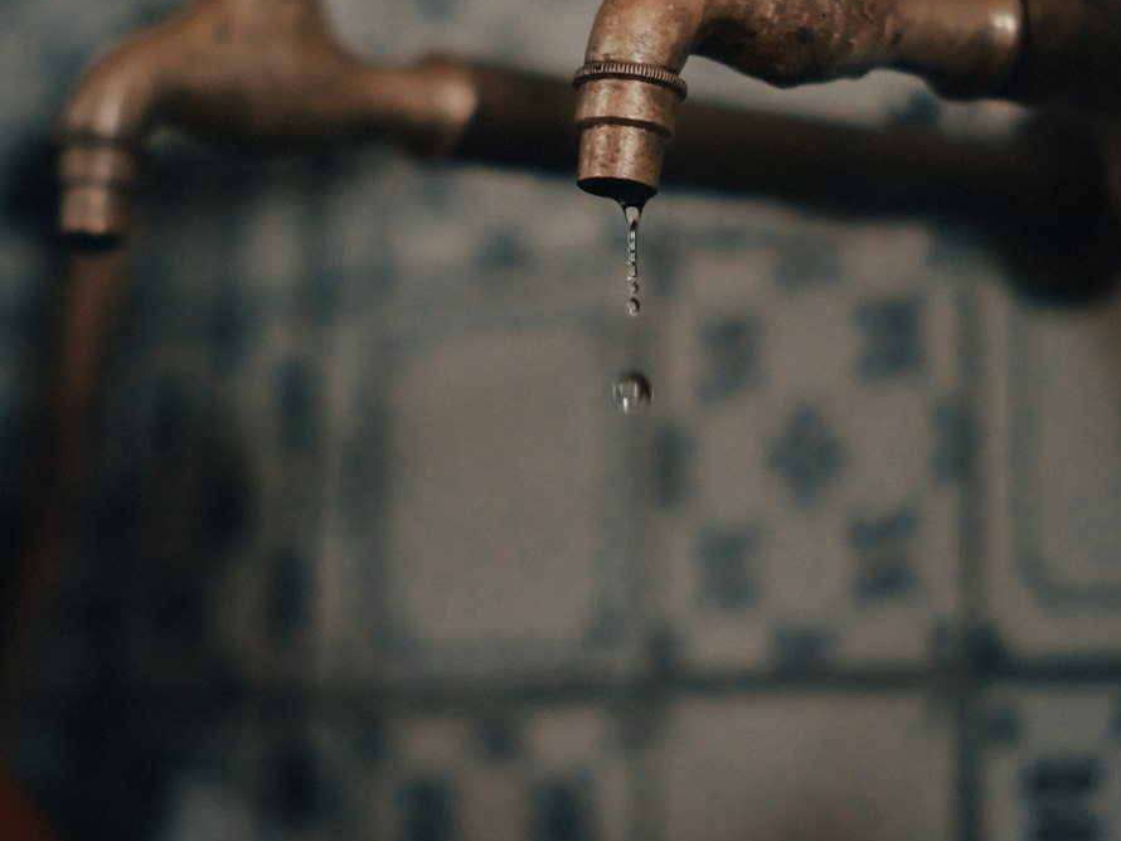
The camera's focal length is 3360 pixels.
### Please tell me the depth of the faucet nozzle @ (626, 126) as seen from the camera.
75.7 cm

### Tell me how far it is between the horizontal pipe @ (869, 171) and the threaded nozzle ring @ (629, 73).
21.5 cm

### From the camera, how far is the threaded nozzle ring @ (629, 73)?
75.9 cm

### Along the viewing direction, how far away is the horizontal pipe @ (869, 171)?
96.2 cm

### Guess how far the spot at pixel (242, 271) is from the lens.
127.2 cm

### what depth is the spot at pixel (281, 310) at
125.5 cm

